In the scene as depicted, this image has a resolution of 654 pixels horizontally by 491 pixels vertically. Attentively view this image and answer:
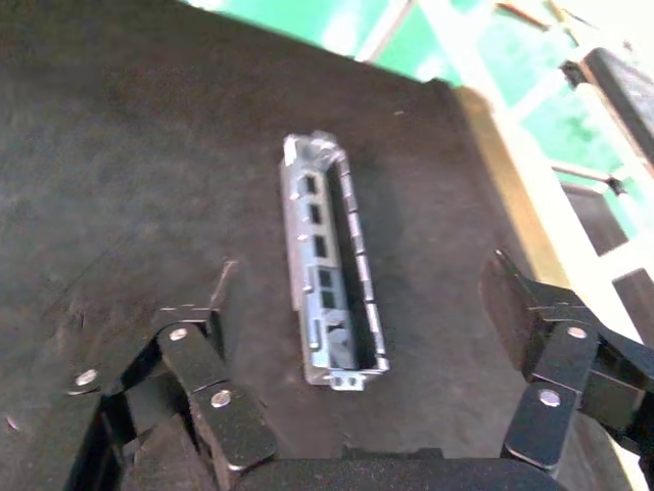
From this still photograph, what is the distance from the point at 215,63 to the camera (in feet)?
0.865

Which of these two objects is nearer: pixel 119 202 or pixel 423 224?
pixel 119 202

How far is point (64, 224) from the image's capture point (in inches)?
7.29

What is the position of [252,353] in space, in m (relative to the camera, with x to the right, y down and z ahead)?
(-0.033, 0.049, 0.201)

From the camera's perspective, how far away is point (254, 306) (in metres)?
0.212

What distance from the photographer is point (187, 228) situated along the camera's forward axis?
21.2 centimetres

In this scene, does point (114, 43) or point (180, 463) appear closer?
point (180, 463)

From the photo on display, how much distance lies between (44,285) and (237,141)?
12.1 centimetres

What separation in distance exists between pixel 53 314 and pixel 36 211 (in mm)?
45

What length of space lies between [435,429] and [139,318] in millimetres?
155

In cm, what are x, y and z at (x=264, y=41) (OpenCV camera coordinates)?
(-4.1, -13.4, 29.4)

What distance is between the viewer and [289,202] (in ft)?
0.781

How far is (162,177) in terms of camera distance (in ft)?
0.710

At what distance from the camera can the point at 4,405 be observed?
147 mm

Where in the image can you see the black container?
[57, 183]

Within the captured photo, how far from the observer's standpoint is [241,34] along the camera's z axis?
0.286m

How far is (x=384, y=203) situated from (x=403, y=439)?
14.2cm

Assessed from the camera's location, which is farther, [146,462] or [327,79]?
[327,79]
